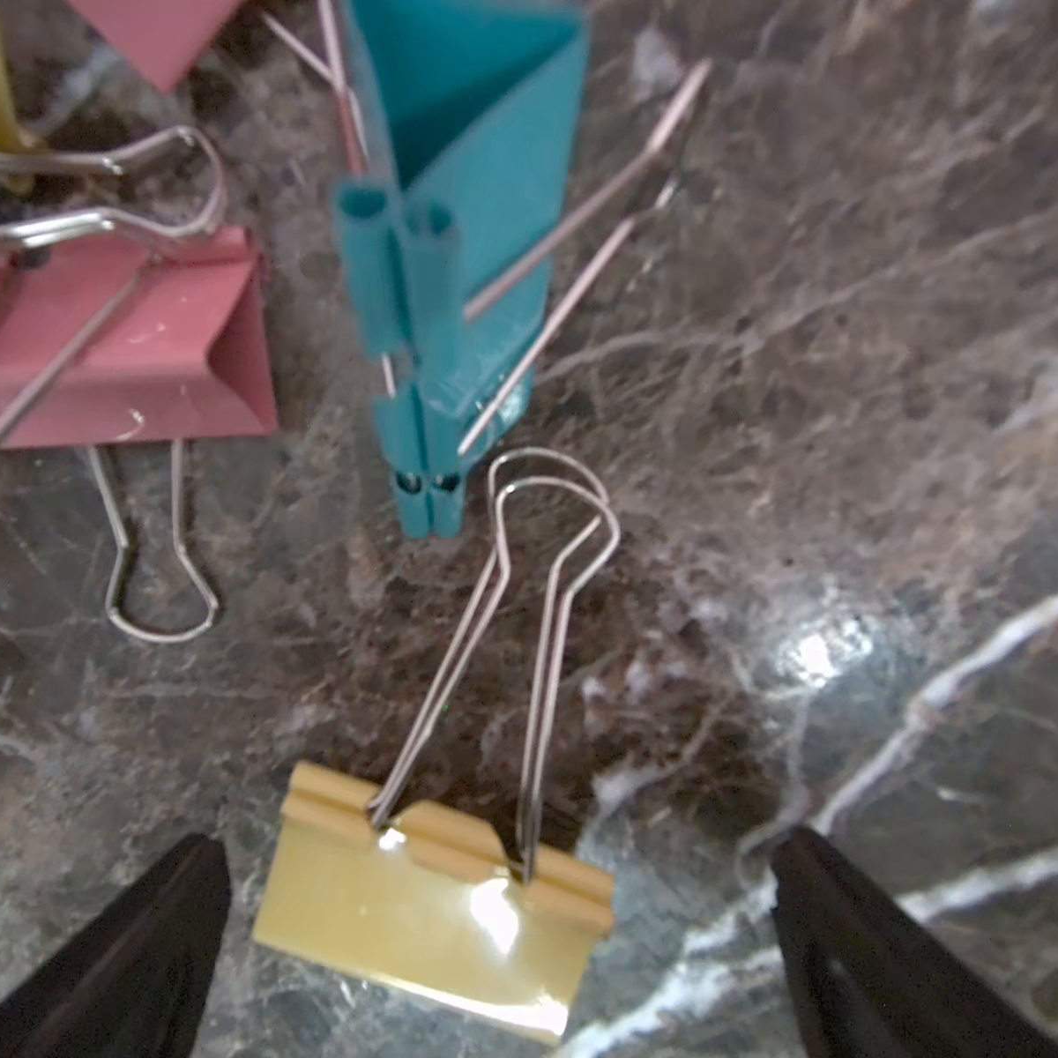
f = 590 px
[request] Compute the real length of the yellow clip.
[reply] 5.0cm
